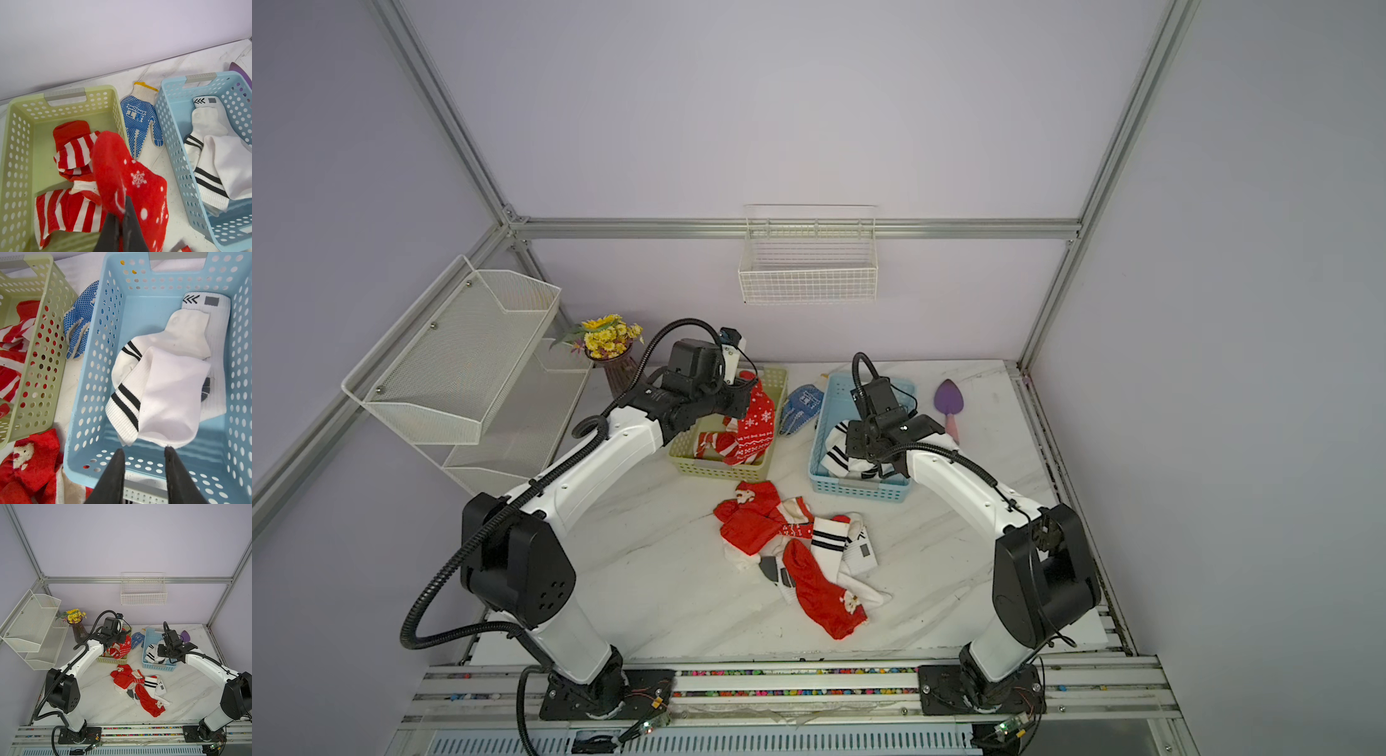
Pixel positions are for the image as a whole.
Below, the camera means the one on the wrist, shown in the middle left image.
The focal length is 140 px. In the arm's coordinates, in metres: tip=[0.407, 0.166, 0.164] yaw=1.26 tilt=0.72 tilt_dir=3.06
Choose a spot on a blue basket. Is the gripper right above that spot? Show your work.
Blue basket: pixel (92, 361)
Going straight down, the gripper lands at: (156, 437)
Gap right in the picture ≈ -0.088 m
Gap up in the picture ≈ 0.090 m
Picture right, in the arm's axes = (cos(yaw), sin(yaw)) = (cos(1.26), sin(1.26)) = (0.306, 0.952)
Picture up, in the arm's axes = (-sin(yaw), cos(yaw)) = (-0.952, 0.306)
Move = gap right × picture right + gap up × picture up = -0.088 × (0.306, 0.952) + 0.090 × (-0.952, 0.306) = (-0.113, -0.056) m
Target = tip + move = (0.407, 0.166) + (-0.113, -0.056) = (0.294, 0.110) m
Distance to move = √((-0.113)² + (-0.056)²) = 0.126 m
Lined up (within 0.02 m)? 0.126 ≥ 0.02, so no
